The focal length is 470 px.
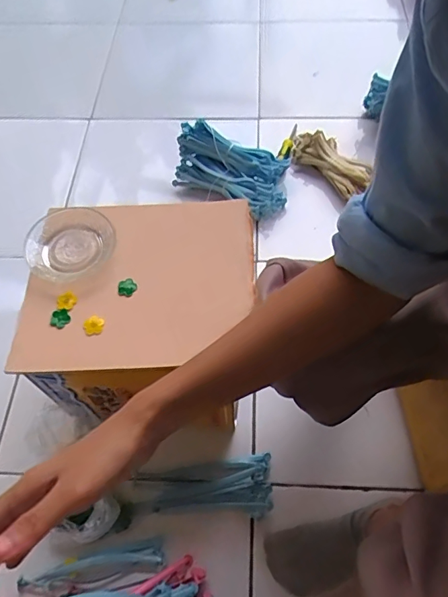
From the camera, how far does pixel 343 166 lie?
35.51 inches

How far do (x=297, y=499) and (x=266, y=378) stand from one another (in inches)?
15.49

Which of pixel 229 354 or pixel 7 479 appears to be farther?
pixel 7 479

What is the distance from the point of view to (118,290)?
56.5 cm

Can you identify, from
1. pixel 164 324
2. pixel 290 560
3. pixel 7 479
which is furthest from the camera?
pixel 7 479

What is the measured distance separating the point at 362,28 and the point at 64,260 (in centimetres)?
102.4

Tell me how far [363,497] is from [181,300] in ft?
1.272

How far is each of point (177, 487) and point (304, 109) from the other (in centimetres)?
91.8

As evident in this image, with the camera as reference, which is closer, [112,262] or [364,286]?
[364,286]

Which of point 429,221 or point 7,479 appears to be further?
point 7,479

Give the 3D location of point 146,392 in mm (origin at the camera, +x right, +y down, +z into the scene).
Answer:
(-55, 67, 333)

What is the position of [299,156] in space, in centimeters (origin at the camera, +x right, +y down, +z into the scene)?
(15.1, -28.5, 93.5)

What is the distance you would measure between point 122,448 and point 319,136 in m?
0.811

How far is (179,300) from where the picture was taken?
0.572 meters

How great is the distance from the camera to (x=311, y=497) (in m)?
0.670

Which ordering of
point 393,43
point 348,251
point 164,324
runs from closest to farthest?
point 348,251 → point 164,324 → point 393,43

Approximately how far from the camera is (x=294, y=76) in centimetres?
111.5

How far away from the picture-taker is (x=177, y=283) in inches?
22.67

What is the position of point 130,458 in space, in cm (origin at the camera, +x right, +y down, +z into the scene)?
(-6.1, 10.3, 30.2)

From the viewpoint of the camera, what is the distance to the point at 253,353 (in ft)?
1.138

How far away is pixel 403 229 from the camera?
30.9 cm

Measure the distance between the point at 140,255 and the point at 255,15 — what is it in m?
1.634

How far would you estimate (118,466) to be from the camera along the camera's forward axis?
0.974 feet
